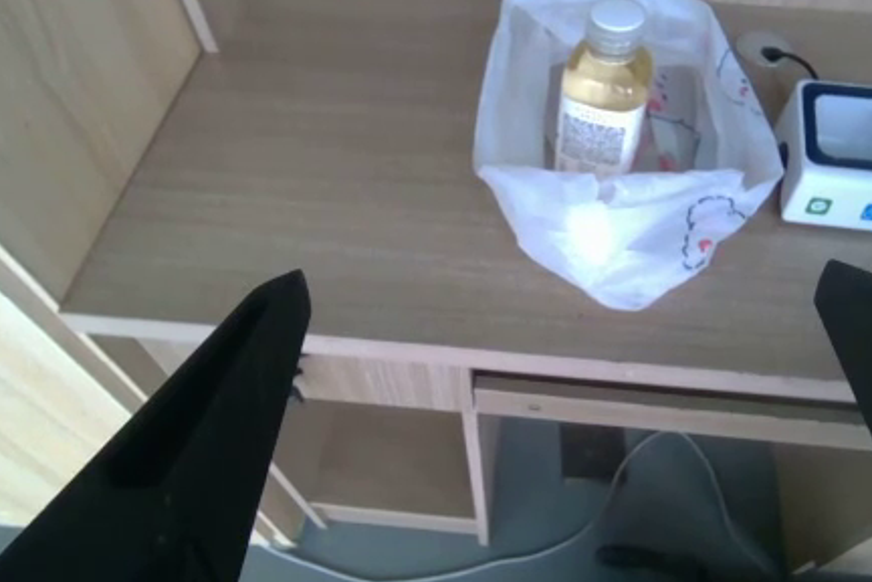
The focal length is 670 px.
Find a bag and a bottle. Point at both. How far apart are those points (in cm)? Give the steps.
Bag: pixel (626, 231), depth ≈ 45.5 cm
Bottle: pixel (608, 65), depth ≈ 45.5 cm
Difference across the image ≈ 11.3 cm
Depth difference = 45.5 − 45.5 = 0.0 cm
Distance = √(difference across the image² + depth difference²) = √(11.3² + 0.0²) = 11.3 cm
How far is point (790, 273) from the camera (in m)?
0.550
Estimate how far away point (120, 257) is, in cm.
54.9
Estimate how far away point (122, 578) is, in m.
0.073
